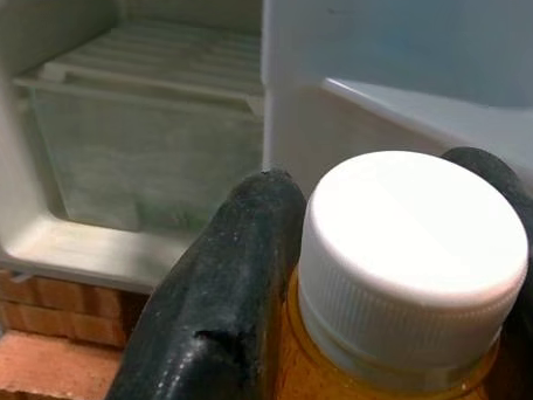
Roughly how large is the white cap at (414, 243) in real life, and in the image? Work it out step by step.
Actual size ≈ 3.4 cm
Endpoints: (358, 376), (449, 162)
Size in pixels = √((449 − 358)² + (376 − 162)²) = 233 px
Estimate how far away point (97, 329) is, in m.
0.715
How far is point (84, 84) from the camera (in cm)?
58.7
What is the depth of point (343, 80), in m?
0.286
